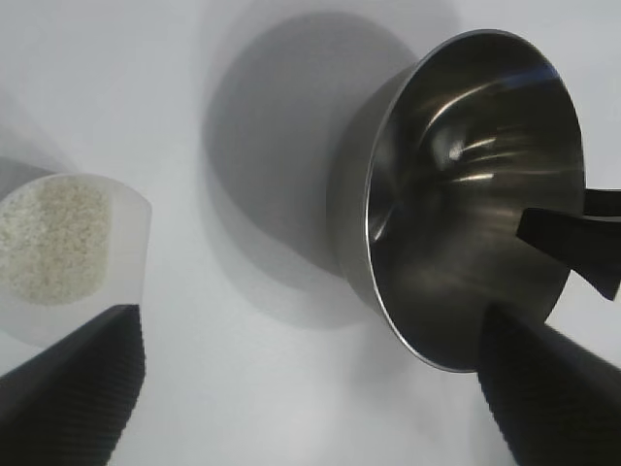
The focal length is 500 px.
Q1. Less than 600 millimetres between the lens and the rice container located at <60, 245>? Return a boolean.
A1. True

Q2. How distant is the rice container located at <60, 245> from pixel <95, 319> in millimeters? Just the number.
A2. 171

Q3. Pixel <384, 29> is how far from the camera in millimeters? Just the number.
A3. 371

Q4. Report the depth value at pixel <167, 176>. (Unit: millimeters) Just the number.
A4. 297

Q5. Quick one: pixel <95, 319> nearer the lens than pixel <1, 185>? Return a boolean.
A5. True

Q6. Report the depth value at pixel <53, 164>. (Unit: millimeters) Just the number.
A6. 265

